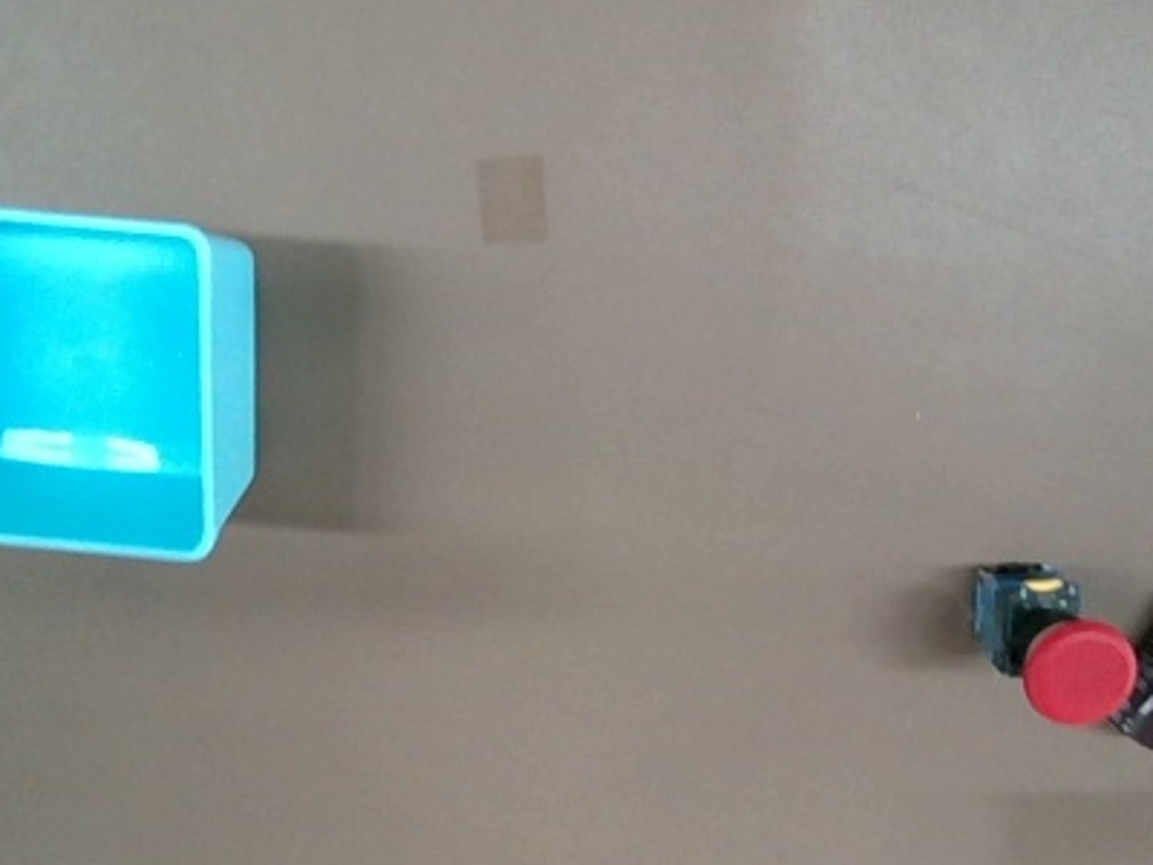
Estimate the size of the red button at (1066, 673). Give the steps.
True size ≈ 3.7 cm
Endpoints: (1024, 673), (1134, 673)
Size in pixels = 1134 − 1024 = 110 px
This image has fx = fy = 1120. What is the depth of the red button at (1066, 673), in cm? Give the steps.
Distance from the camera = focal length × true size ÷ size in pixels = 1120 × 3.7 ÷ 110 = 37.7 cm
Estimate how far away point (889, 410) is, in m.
0.429
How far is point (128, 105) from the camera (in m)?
0.393
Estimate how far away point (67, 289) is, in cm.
41.2
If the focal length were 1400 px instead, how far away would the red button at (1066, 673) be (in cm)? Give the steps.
Distance from the camera = focal length × true size ÷ size in pixels = 1400 × 3.7 ÷ 110 = 47.1 cm
